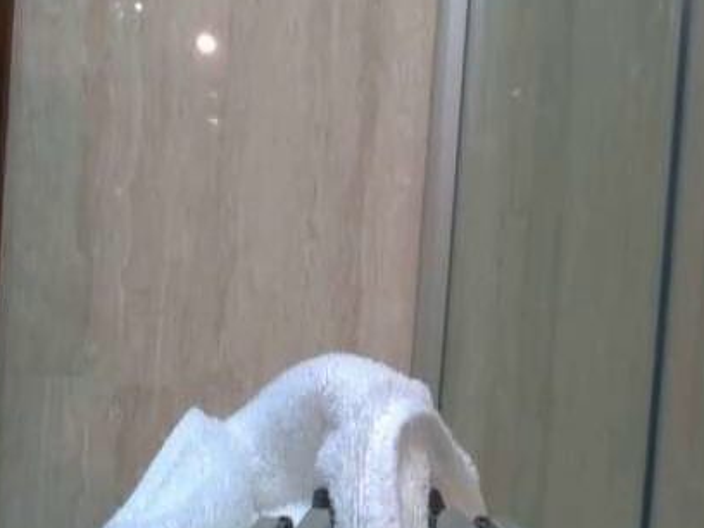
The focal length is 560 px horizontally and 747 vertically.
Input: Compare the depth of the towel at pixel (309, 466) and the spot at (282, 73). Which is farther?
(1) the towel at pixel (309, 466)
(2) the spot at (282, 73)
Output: 2
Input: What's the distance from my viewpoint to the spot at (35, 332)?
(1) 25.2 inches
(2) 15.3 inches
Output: 1
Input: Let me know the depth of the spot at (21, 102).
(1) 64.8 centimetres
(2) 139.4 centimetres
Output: 1
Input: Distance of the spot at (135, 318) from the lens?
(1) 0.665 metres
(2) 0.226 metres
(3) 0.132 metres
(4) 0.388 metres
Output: 1
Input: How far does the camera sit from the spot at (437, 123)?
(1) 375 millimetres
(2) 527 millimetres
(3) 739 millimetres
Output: 3
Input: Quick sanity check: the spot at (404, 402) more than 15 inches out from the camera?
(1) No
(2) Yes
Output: 1
